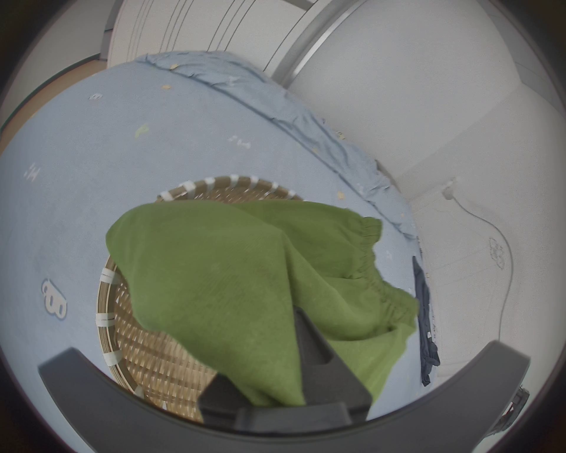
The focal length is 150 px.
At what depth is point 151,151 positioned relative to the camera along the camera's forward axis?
7.34 inches

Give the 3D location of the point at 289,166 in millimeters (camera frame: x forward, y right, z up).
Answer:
(370, 16, 151)

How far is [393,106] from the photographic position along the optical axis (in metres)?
0.951

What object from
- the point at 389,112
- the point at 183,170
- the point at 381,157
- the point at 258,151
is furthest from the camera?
the point at 381,157

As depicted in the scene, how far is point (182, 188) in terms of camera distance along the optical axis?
0.128 m

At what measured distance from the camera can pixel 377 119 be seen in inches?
42.95

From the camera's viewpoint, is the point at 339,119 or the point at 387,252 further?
the point at 339,119

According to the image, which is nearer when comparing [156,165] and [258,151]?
[156,165]

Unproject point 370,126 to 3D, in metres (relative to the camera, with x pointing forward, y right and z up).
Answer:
(1.163, 0.831, 0.941)

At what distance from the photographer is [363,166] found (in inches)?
24.55

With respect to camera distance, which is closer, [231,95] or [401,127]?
[231,95]

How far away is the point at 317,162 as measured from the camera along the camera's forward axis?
47.7 centimetres

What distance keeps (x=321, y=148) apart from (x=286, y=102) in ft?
0.678

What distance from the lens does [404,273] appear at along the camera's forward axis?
537mm

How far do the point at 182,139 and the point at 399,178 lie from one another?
6.667 ft

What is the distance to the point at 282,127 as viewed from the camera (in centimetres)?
45.3

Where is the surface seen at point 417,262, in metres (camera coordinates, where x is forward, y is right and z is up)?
(0.698, 0.782, -0.207)

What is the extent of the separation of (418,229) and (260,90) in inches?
57.84

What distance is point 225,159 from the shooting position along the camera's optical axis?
26.7cm

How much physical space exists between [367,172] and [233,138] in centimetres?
57.2

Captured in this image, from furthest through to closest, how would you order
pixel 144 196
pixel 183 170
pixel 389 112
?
pixel 389 112
pixel 183 170
pixel 144 196

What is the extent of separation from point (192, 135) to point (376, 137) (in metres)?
1.623

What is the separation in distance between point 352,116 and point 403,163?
31.16 inches
